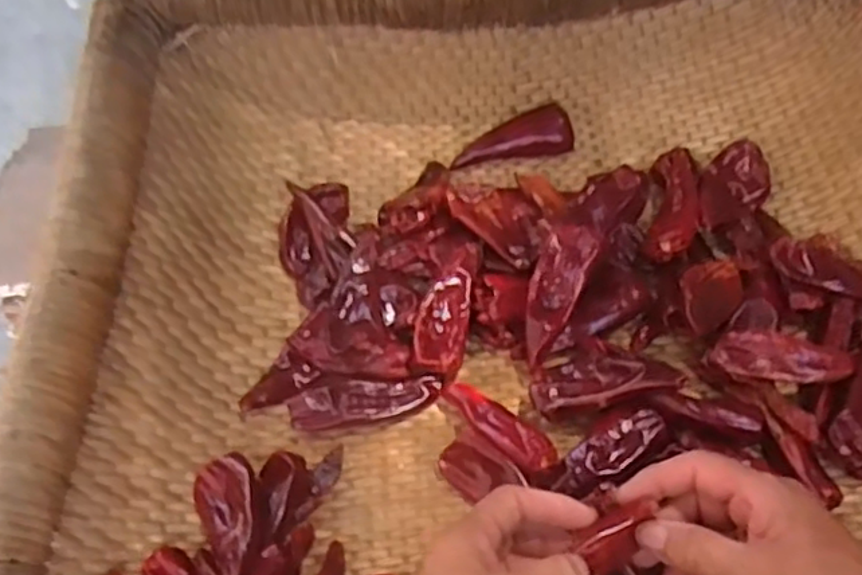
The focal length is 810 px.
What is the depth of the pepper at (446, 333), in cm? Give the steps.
Endpoints: (462, 269), (442, 383)
Actual size ≈ 7.4 cm
Apparent size = √((462 - 442)² + (383 - 269)²) = 116 px
Distance = focal length · actual size / apparent size = 810 · 7.4 / 116 = 51.7 cm
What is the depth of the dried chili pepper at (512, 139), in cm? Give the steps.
Endpoints: (454, 158), (574, 141)
Actual size ≈ 8.9 cm
Apparent size = √((574 - 454)² + (158 - 141)²) = 121 px
Distance = focal length · actual size / apparent size = 810 · 8.9 / 121 = 59.6 cm
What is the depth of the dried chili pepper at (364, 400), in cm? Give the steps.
Endpoints: (289, 413), (440, 388)
Actual size ≈ 9.5 cm
Apparent size = √((440 - 289)² + (413 - 388)²) = 153 px
Distance = focal length · actual size / apparent size = 810 · 9.5 / 153 = 50.3 cm
